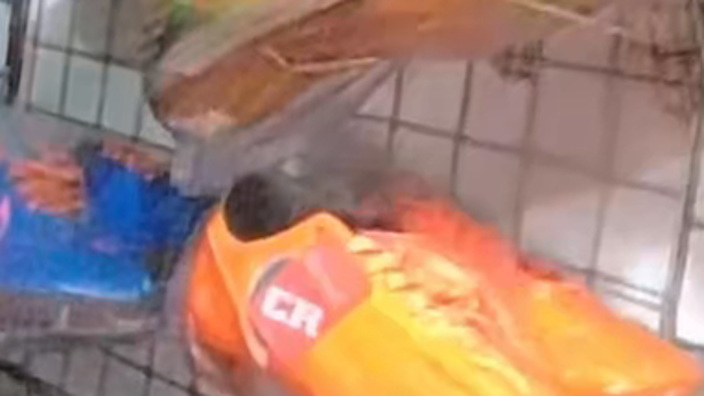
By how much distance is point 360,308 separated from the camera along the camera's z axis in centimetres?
63.9

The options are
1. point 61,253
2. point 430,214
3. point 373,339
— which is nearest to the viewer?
point 373,339

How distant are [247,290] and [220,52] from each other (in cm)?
11.7

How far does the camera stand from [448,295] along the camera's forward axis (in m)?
0.652

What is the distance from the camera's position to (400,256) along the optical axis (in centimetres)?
66.3

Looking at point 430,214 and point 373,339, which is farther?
point 430,214

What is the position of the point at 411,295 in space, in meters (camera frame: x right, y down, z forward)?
(0.027, 0.043, 0.634)

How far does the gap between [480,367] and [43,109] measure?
0.603 metres

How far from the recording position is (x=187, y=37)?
0.642 metres

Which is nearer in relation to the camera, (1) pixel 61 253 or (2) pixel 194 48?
(2) pixel 194 48

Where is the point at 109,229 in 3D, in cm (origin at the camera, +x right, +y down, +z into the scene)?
(-13.9, 1.8, 82.3)

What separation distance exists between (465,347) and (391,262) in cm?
6.4

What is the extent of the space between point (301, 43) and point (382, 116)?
0.211 metres

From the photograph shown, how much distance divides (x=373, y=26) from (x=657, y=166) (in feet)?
0.606

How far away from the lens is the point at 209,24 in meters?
0.629

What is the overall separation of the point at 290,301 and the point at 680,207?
0.659ft

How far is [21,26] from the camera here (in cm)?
112.1

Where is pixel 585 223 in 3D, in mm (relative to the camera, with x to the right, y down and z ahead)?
(122, 14, 746)

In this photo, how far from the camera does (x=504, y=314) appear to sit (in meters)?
0.649

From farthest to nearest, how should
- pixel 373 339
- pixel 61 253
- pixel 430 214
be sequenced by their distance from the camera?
pixel 61 253, pixel 430 214, pixel 373 339

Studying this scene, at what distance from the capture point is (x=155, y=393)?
1011 millimetres

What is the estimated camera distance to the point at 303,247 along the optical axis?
0.660 m
